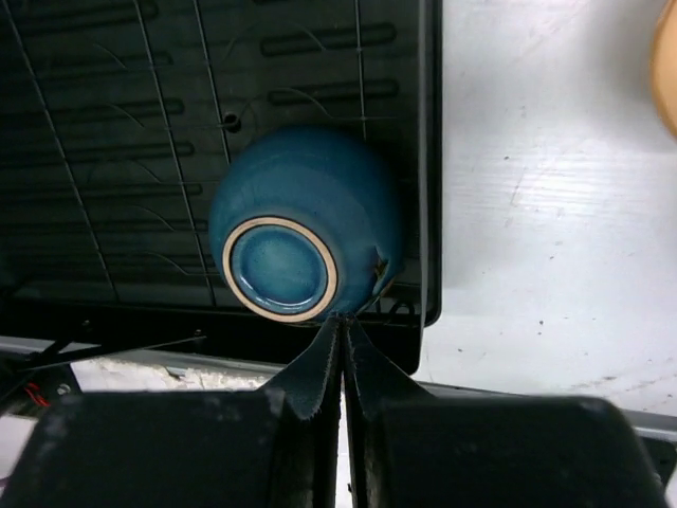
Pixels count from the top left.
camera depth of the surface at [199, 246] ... 33.3 centimetres
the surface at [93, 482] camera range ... 3.0 centimetres
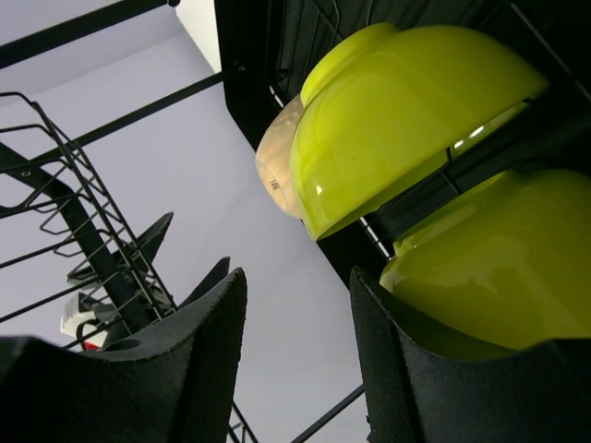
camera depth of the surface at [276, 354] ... 67.8 centimetres
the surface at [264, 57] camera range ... 32.2 centimetres
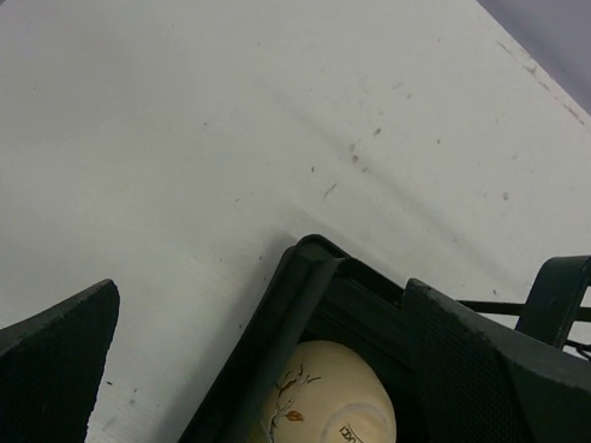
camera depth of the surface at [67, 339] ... 11.1 centimetres
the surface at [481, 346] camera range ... 9.4 centimetres
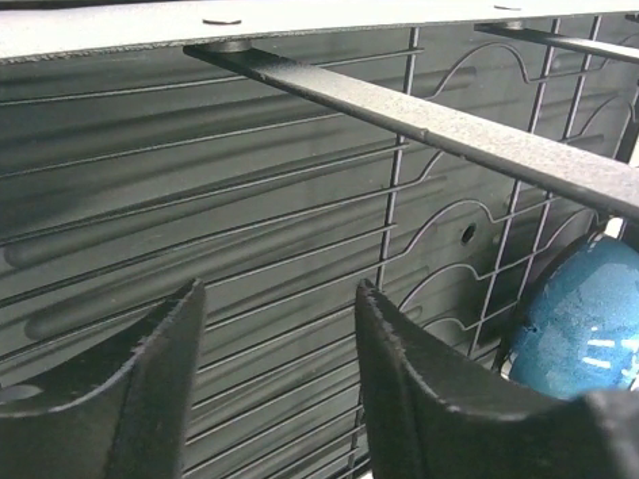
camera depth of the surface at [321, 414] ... 31.3 centimetres
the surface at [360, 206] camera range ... 25.8 centimetres
